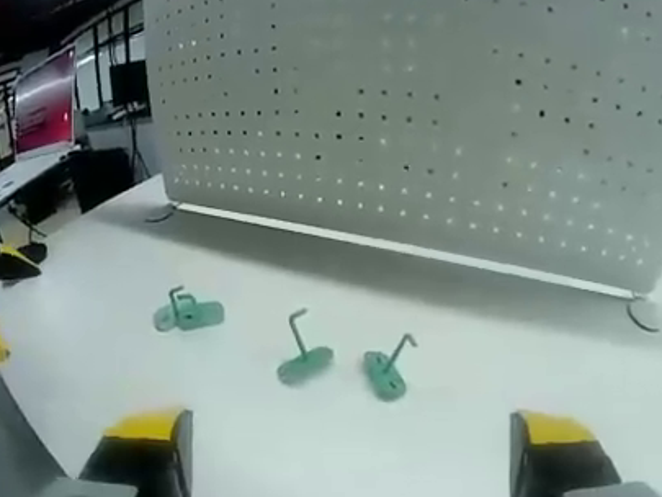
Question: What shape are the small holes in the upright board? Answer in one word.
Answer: Round

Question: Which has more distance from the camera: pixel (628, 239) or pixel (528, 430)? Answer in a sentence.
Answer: Seen from the camera, of pixel (528, 430) and pixel (628, 239) the further one is pixel (628, 239).

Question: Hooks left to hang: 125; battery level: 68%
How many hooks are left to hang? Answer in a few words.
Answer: 125 hooks

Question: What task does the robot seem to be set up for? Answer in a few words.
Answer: Hanging hooks on a pegboard

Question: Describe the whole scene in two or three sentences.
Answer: Three green hooks with flat bases lie on a white table in front of an upright, light-coloured board full of small holes. Two black and yellow gripper fingers show at the bottom of the view. A red screen or poster and some dark equipment can be seen in the background on the left.

